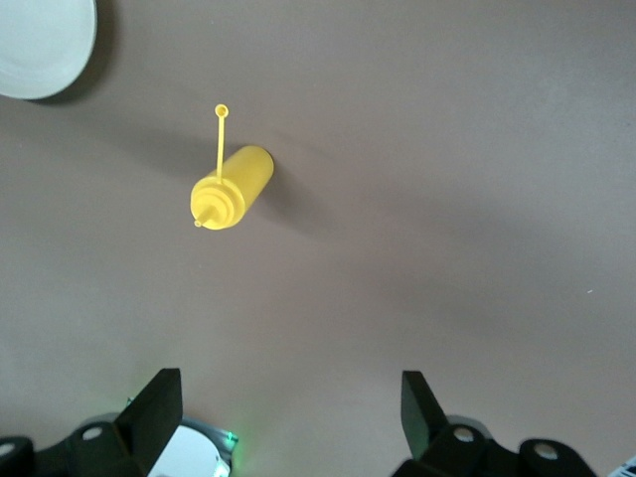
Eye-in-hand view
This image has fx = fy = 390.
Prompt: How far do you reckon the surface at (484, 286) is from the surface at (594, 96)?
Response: Best guess: 24.2 centimeters.

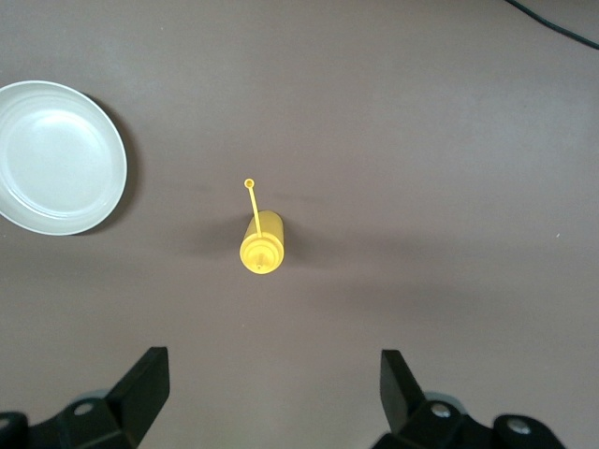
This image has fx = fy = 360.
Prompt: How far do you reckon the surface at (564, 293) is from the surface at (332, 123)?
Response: Best guess: 46.1 centimeters.

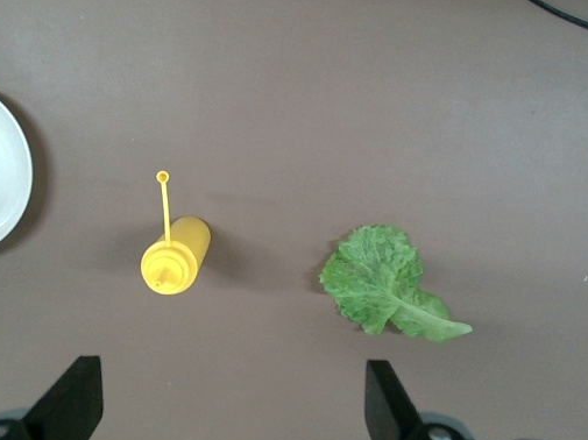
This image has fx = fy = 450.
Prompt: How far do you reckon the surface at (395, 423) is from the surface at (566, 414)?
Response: Best guess: 58.1 centimeters.

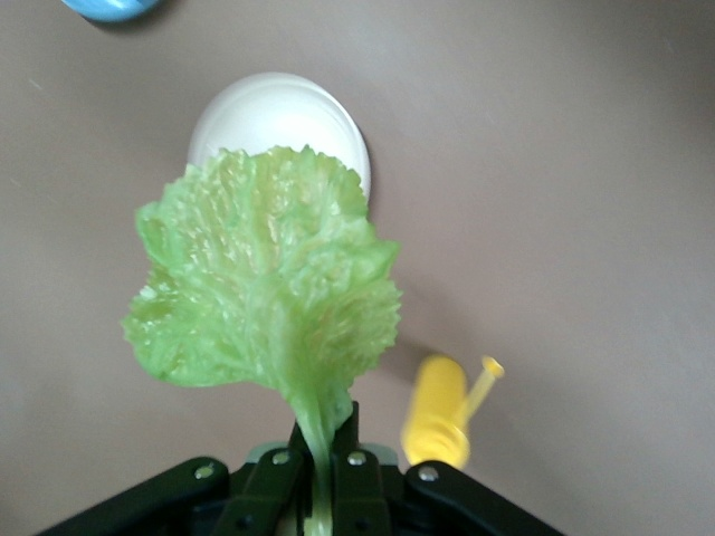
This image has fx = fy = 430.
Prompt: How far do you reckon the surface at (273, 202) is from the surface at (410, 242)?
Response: Best guess: 31.2 centimeters.

